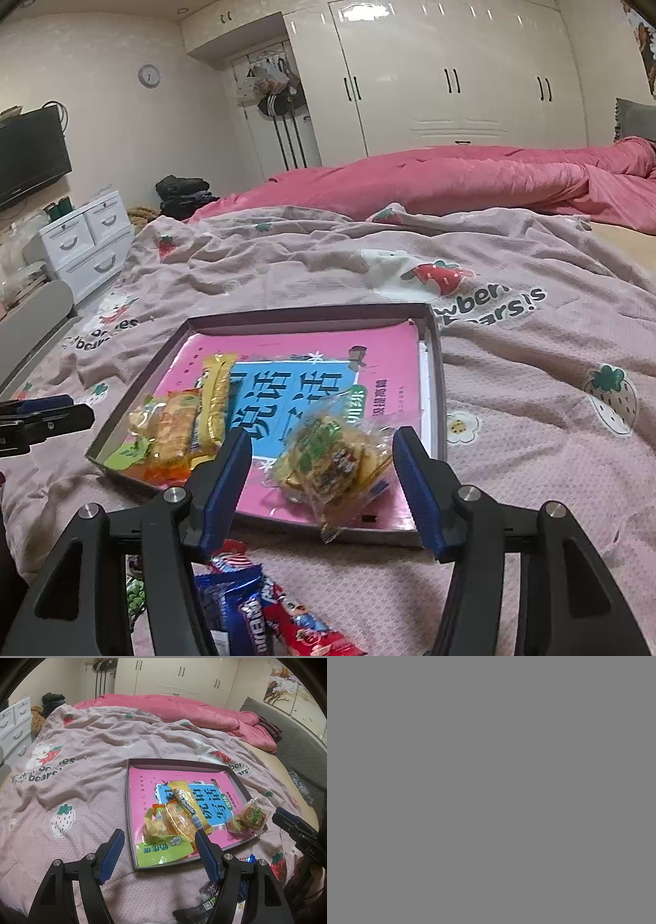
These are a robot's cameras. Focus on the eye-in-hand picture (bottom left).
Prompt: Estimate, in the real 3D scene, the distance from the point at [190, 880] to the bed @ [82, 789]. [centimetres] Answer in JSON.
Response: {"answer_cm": 25.5}

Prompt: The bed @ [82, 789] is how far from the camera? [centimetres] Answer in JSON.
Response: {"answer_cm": 21.6}

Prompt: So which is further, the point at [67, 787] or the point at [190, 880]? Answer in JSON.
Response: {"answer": "point at [67, 787]"}

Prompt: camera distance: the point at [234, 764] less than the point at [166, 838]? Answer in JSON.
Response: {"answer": false}

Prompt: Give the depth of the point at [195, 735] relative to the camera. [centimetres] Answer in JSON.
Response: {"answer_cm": 45.2}

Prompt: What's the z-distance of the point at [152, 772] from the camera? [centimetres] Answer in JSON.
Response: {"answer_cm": 29.2}

